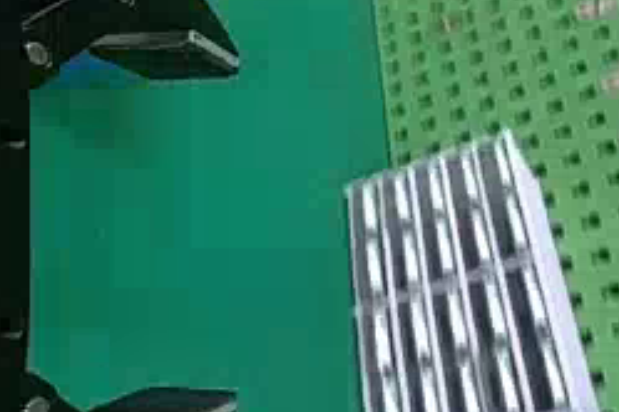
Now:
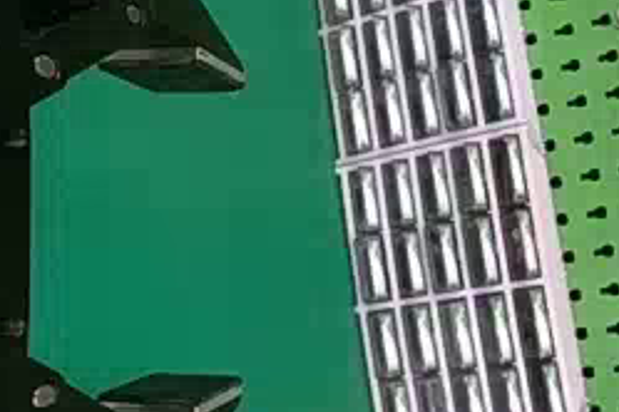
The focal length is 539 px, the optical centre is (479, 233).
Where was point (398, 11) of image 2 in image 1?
[436, 289]
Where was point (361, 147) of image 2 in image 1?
out of view
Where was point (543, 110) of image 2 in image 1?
[597, 379]
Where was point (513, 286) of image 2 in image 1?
out of view
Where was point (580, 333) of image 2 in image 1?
out of view
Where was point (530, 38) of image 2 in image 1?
[576, 299]
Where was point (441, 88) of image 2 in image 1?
[483, 375]
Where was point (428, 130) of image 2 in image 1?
out of view
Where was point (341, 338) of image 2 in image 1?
out of view
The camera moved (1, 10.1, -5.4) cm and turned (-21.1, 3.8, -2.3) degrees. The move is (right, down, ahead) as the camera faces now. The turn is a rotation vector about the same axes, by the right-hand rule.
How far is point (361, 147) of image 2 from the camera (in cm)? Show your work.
Same point in image 1: out of view, so can't triangulate
Depth ≈ 61.8 cm
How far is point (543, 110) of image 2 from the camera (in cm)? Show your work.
Same point in image 1: (597, 379)
Lens distortion: small
Without the rotation = (597, 379) rotated by (21.1, -3.8, 2.3) degrees = (555, 180)
Shift in y = 180 - 110 = 70 px
Pixels from centre = 180 - 233 = -53 px
Depth = (focal length × move down - pixels from centre × move ahead) / shift = (539 × 10.1 - (-53) × (-5.4)) / 70 = (5443.9 - 286.2) / 70 = 5157.7 / 70 = 73.7 cm
